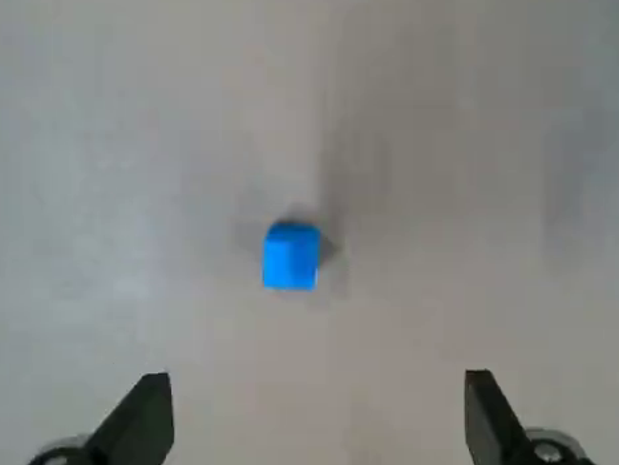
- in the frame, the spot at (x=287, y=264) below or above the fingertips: above
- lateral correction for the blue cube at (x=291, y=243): left
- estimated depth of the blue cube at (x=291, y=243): 8 in
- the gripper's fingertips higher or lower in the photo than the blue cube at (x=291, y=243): lower
